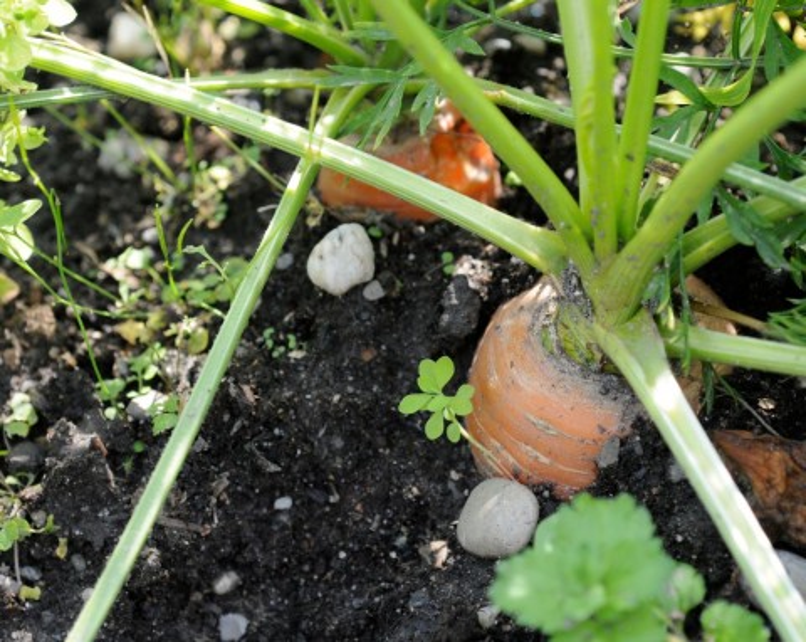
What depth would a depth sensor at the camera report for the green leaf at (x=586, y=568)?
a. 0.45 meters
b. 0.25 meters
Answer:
b. 0.25 meters
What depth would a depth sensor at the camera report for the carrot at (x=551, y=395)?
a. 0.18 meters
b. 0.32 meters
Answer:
b. 0.32 meters
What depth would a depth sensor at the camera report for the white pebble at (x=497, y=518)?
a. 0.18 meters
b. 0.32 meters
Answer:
b. 0.32 meters
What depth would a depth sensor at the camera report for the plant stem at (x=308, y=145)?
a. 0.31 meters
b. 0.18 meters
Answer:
a. 0.31 meters
